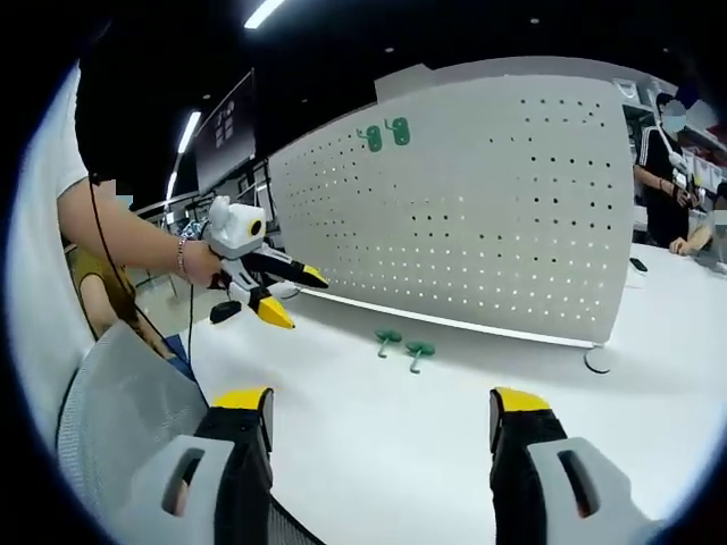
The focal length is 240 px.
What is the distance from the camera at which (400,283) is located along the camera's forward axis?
1.378ft

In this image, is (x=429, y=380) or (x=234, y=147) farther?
(x=234, y=147)

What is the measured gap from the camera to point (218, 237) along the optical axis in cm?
26.7

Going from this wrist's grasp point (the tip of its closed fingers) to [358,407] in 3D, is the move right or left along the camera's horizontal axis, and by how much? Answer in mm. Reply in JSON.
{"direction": "left", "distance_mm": 33}

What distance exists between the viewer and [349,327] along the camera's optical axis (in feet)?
1.412

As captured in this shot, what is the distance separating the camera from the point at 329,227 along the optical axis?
47.6cm

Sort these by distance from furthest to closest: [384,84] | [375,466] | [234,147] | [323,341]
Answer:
[384,84] → [234,147] → [323,341] → [375,466]

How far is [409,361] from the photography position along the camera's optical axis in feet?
1.054

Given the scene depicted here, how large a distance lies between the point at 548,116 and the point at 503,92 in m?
0.063

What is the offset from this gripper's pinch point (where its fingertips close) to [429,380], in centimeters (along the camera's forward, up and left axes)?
(15.0, -7.3, -5.5)

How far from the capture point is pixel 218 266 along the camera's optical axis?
0.933 ft

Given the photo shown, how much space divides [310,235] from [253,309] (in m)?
0.288

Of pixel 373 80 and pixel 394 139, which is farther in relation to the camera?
pixel 373 80

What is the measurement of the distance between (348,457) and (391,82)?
336.9cm

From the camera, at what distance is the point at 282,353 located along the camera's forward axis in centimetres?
37.6

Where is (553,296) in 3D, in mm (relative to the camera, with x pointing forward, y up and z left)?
(263, -24, -241)

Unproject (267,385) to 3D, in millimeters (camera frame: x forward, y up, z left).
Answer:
(301, -156, 160)

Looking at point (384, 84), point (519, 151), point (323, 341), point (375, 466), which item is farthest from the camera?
point (384, 84)

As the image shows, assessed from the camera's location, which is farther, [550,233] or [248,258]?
[248,258]

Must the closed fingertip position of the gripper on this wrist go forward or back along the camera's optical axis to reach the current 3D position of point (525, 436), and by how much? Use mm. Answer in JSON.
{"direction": "back", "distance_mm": 77}

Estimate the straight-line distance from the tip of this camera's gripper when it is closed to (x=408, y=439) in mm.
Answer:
133

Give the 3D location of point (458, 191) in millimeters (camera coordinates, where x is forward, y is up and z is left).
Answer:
(298, 119, -110)

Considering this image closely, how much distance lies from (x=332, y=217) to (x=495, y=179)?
0.312 m

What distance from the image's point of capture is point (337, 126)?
0.367m

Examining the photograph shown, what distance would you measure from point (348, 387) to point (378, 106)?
0.417m

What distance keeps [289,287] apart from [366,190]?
0.420 metres

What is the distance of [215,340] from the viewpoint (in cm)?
43.5
